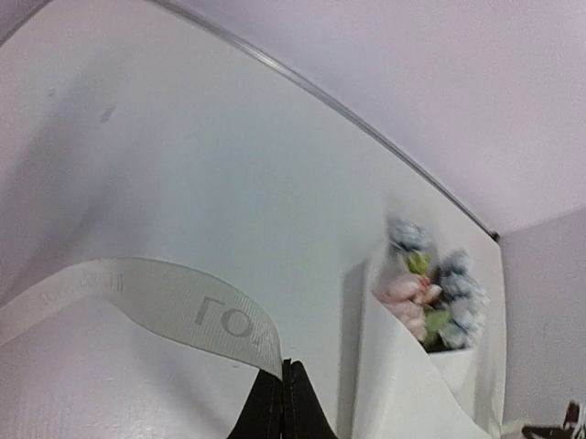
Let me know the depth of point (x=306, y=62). Roughly 437 mm from the viewpoint.
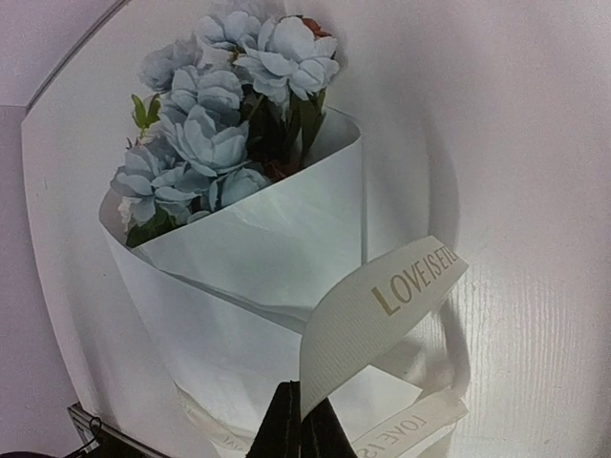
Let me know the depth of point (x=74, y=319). Roughly 510 mm from the viewpoint.
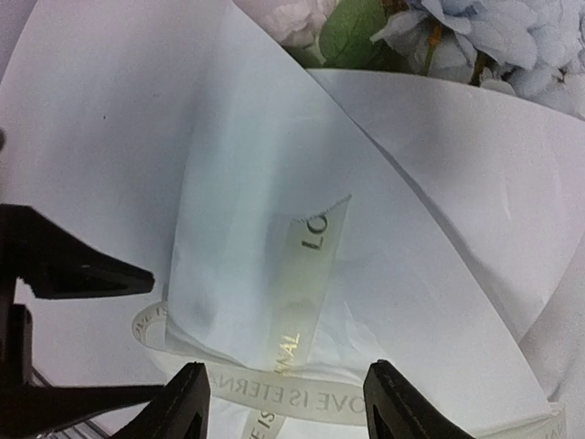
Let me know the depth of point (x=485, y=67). Roughly 110 mm from the viewpoint.
